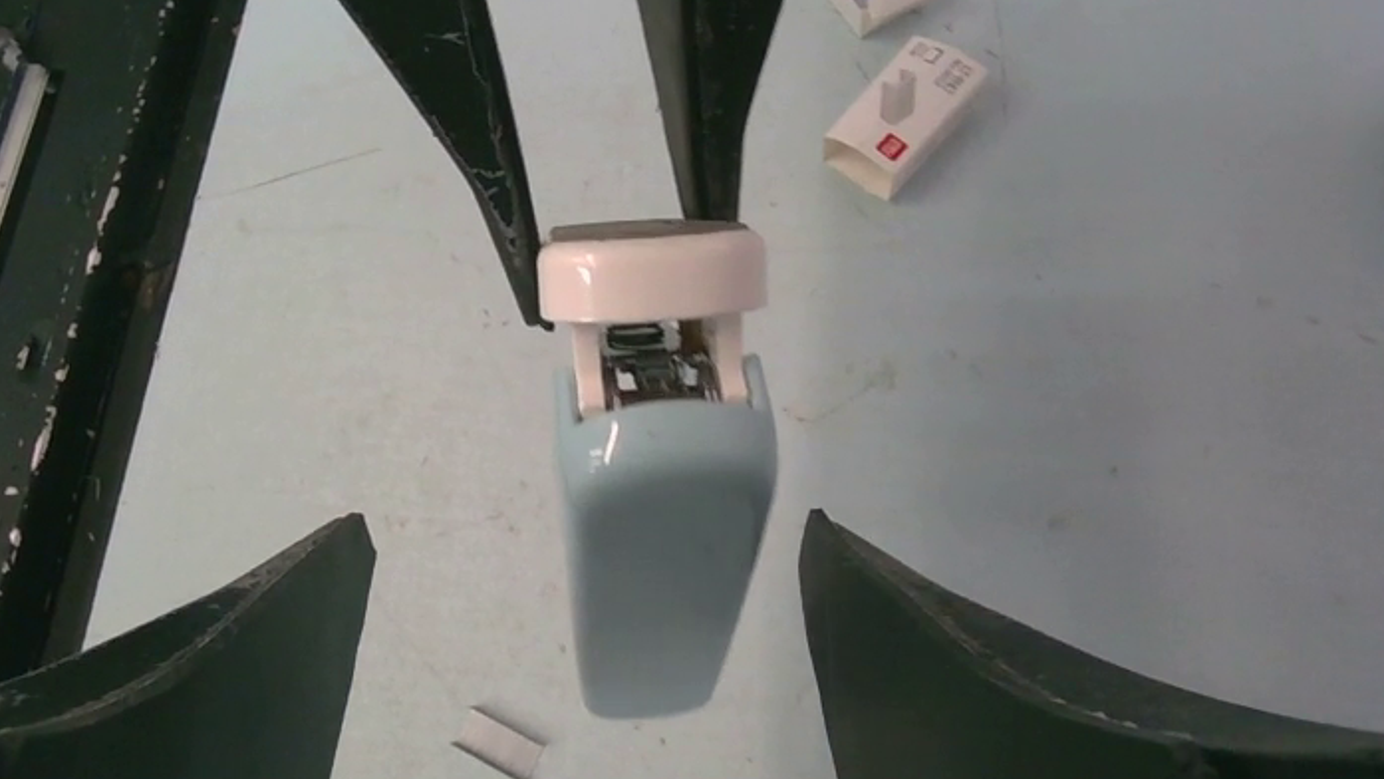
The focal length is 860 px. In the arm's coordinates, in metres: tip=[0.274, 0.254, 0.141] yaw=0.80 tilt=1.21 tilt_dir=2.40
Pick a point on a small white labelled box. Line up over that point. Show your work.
Small white labelled box: at (908, 110)
Spot straight below the gripper: (581, 540)
Offset right in the picture ≈ 0.103 m
Offset up in the picture ≈ 0.171 m
Picture right, in the arm's axes = (cos(yaw), sin(yaw)) = (cos(0.80), sin(0.80)) = (0.697, 0.717)
Picture up, in the arm's axes = (-sin(yaw), cos(yaw)) = (-0.717, 0.697)
Move = offset right × picture right + offset up × picture up = 0.103 × (0.697, 0.717) + 0.171 × (-0.717, 0.697) = (-0.051, 0.193) m
Goal = tip + move = (0.274, 0.254) + (-0.051, 0.193) = (0.223, 0.447) m
Distance to move = √((-0.051)² + 0.193²) = 0.200 m
Lined up already (within 0.02 m)? 0.200 ≥ 0.02, so no
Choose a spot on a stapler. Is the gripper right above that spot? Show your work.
Stapler: at (650, 285)
Spot straight below the gripper: (581, 540)
Offset right in the picture ≈ 0.014 m
Offset up in the picture ≈ 0.017 m
Picture right, in the arm's axes = (cos(yaw), sin(yaw)) = (cos(0.80), sin(0.80)) = (0.697, 0.717)
Picture up, in the arm's axes = (-sin(yaw), cos(yaw)) = (-0.717, 0.697)
Move = offset right × picture right + offset up × picture up = 0.014 × (0.697, 0.717) + 0.017 × (-0.717, 0.697) = (-0.002, 0.022) m
Goal = tip + move = (0.274, 0.254) + (-0.002, 0.022) = (0.272, 0.276) m
Distance to move = √((-0.002)² + 0.022²) = 0.022 m
Lined up (within 0.02 m)? 0.022 ≥ 0.02, so no
